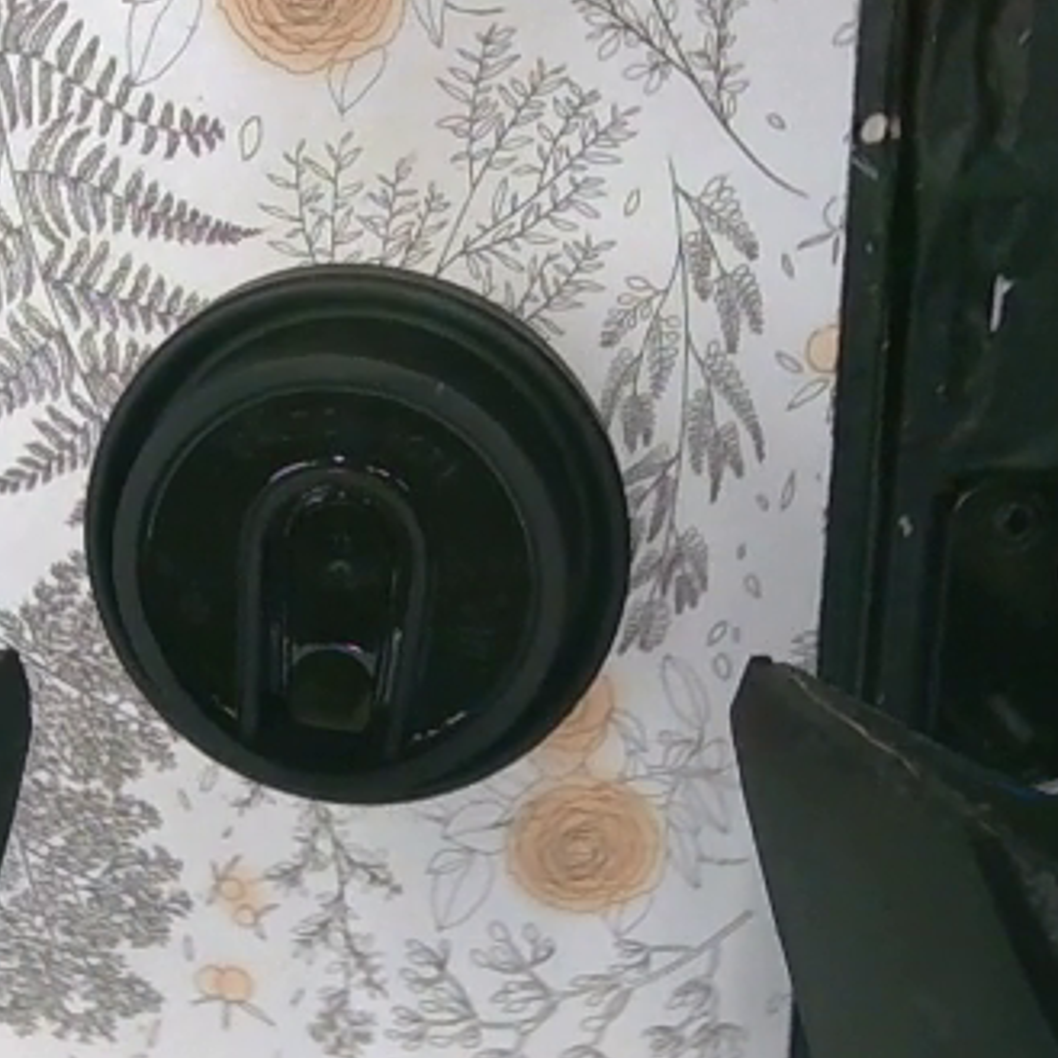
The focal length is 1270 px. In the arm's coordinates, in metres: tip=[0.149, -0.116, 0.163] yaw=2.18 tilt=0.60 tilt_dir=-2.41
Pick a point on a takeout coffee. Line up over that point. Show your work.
Takeout coffee: pixel (355, 522)
Where the gripper would land: (407, 582)
Offset right in the picture: about -0.009 m
Offset up in the picture: about 0.009 m
Picture right, in the arm's axes = (cos(yaw), sin(yaw)) = (cos(2.18), sin(2.18)) = (-0.572, 0.820)
Picture up, in the arm's axes = (-sin(yaw), cos(yaw)) = (-0.820, -0.572)
Move = offset right * picture right + offset up * picture up = -0.009 * (-0.572, 0.820) + 0.009 * (-0.820, -0.572) = (-0.002, -0.013) m
Goal = tip + move = (0.149, -0.116) + (-0.002, -0.013) = (0.147, -0.129) m
Distance to move = sqrt((-0.002)^2 + (-0.013)^2) = 0.013 m
Lined up before moving (within 0.02 m)? 0.013 < 0.02, so yes
